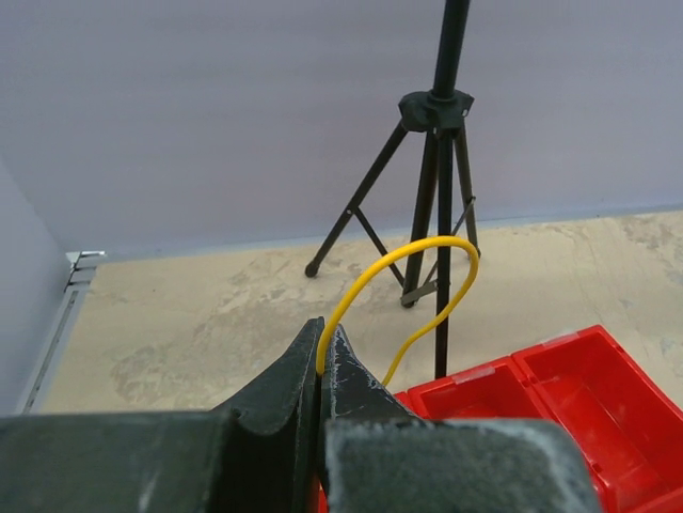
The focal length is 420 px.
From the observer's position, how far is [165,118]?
0.541m

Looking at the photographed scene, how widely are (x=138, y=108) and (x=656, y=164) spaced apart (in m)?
0.810

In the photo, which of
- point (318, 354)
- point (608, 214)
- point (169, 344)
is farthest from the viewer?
point (608, 214)

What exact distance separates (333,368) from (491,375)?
0.374 metres

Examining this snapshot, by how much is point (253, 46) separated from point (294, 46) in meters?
0.048

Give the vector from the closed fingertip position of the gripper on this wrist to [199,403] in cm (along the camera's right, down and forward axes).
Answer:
(-16.6, 14.3, 33.4)

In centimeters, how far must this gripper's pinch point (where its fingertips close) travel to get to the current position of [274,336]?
41.6

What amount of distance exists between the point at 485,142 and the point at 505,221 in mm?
153

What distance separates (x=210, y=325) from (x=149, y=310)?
9.5 cm

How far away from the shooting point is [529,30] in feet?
1.711

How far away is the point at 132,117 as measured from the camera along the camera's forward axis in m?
0.534

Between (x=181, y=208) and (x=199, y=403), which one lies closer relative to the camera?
(x=199, y=403)

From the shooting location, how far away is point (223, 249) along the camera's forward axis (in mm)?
664

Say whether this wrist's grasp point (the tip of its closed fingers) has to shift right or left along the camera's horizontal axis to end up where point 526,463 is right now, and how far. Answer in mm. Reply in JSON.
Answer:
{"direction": "right", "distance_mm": 21}

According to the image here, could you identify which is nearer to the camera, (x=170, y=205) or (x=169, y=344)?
(x=169, y=344)

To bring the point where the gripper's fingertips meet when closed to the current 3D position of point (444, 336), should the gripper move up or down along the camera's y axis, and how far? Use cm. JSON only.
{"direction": "down", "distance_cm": 5.5}

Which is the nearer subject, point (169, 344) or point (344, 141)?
point (169, 344)

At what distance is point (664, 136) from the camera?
65.9 cm

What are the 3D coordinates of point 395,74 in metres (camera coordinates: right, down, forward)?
(0.061, -0.241, 0.540)

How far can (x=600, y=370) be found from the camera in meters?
0.467

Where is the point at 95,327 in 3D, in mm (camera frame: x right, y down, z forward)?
(-341, 91, 557)

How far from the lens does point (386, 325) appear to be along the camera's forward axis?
0.560 m

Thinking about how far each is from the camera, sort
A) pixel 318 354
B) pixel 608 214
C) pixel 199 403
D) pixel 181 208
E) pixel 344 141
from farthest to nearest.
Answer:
pixel 608 214 > pixel 181 208 > pixel 344 141 > pixel 199 403 > pixel 318 354

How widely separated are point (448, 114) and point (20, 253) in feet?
1.925

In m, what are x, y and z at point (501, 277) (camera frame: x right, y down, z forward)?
(0.228, 0.026, 0.621)

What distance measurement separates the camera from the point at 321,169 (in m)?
0.623

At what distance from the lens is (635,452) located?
1.446 ft
